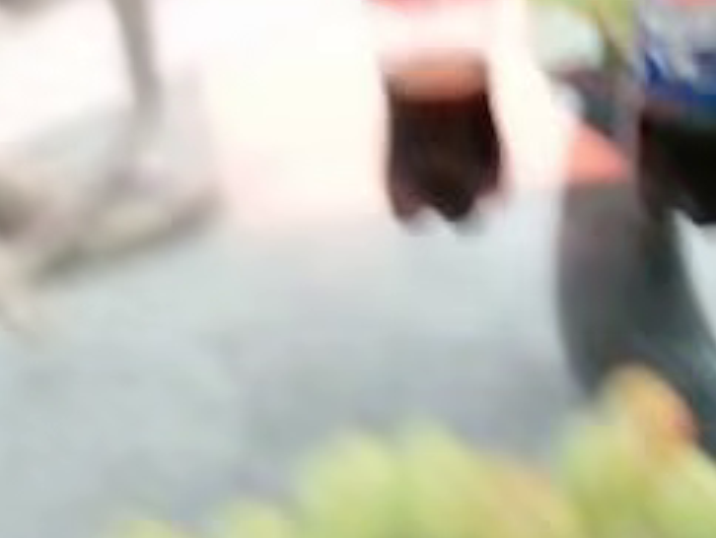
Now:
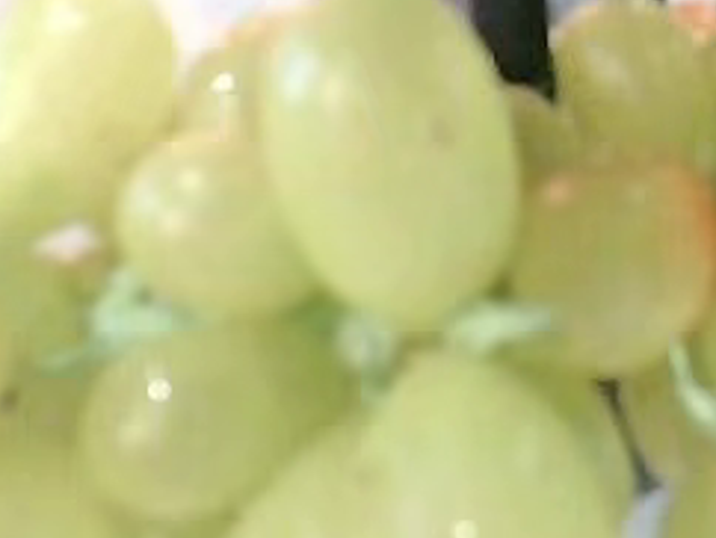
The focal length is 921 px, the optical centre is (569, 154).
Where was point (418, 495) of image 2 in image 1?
out of view
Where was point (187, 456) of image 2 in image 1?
out of view
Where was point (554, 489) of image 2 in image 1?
out of view
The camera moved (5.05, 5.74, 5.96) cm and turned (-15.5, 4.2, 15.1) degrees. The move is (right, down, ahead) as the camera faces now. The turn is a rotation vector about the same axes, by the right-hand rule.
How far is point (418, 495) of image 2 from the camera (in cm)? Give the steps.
Match in image 1: out of view, so can't triangulate
Estimated depth: about 8.4 cm
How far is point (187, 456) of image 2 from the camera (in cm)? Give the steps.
Match in image 1: out of view, so can't triangulate
Estimated depth: about 10.6 cm
